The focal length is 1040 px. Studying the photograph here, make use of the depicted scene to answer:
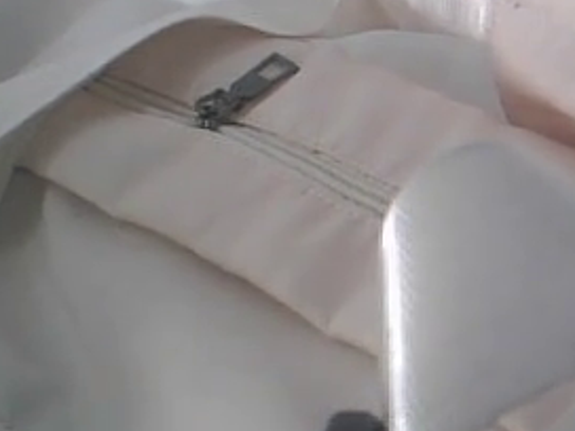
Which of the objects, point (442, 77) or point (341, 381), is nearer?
point (341, 381)

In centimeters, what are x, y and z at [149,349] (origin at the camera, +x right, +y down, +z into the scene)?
(-3.6, 3.6, 28.2)

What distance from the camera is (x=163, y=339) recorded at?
0.921 ft

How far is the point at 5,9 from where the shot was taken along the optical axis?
37.6cm

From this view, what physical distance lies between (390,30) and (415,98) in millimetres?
59

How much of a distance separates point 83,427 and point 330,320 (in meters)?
0.08

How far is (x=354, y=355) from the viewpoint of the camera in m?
0.24

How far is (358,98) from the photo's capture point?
0.973ft

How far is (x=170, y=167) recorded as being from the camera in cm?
29.7

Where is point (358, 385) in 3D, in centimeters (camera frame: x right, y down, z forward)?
(1.6, 4.0, 24.1)

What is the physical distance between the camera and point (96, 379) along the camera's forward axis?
0.29 meters

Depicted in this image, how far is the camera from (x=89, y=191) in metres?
0.31

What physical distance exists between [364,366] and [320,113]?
0.08 metres

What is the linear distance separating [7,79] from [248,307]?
0.440 ft

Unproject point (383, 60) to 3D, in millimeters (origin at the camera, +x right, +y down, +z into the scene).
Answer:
(31, -51, 338)

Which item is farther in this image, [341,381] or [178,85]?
[178,85]

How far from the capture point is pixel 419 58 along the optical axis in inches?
13.08

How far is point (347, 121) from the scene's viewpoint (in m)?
0.29

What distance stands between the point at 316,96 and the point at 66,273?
88 millimetres

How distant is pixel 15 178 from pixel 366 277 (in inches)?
5.04
